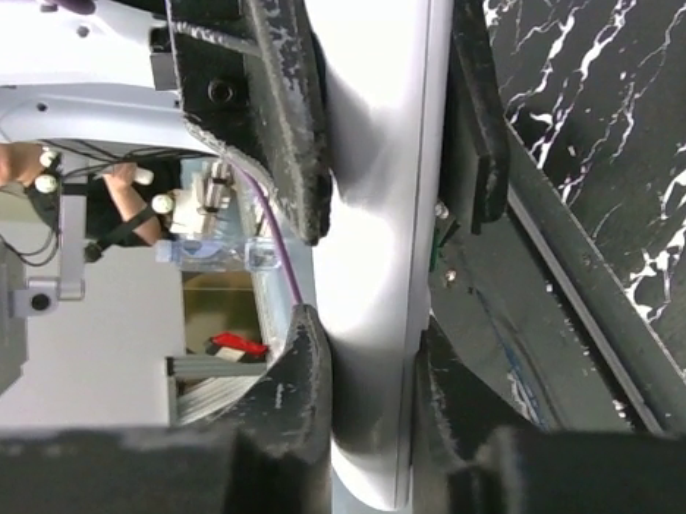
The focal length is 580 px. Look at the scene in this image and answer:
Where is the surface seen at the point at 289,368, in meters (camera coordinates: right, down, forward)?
(-0.009, 0.019, 0.102)

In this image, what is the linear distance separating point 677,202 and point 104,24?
0.964 ft

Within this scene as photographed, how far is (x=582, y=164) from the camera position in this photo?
0.34m

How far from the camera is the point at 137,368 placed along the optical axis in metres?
2.46

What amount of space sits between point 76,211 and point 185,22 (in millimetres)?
763

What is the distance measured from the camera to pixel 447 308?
46.9 cm

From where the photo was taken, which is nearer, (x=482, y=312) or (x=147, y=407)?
(x=482, y=312)

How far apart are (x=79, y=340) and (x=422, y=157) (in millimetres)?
2621

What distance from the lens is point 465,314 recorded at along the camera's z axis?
0.45 meters

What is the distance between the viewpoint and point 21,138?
0.40 meters

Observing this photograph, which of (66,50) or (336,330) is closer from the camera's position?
(336,330)

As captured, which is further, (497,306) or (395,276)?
(497,306)

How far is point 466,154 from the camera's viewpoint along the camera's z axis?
8.8cm

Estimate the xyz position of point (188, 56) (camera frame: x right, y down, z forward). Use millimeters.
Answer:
(-36, -47, 138)

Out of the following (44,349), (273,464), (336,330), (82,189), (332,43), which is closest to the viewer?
(273,464)

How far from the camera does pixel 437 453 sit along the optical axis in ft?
0.21

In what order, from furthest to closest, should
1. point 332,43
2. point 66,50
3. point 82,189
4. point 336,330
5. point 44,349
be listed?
point 44,349 > point 82,189 > point 66,50 > point 336,330 > point 332,43

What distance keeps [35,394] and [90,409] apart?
203 mm

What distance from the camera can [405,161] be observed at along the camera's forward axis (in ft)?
0.29

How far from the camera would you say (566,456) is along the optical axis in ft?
0.11

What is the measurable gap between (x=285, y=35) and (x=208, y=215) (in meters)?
1.40

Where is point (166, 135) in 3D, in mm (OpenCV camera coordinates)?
(-125, -87, 417)

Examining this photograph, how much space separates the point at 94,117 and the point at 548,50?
0.31 metres
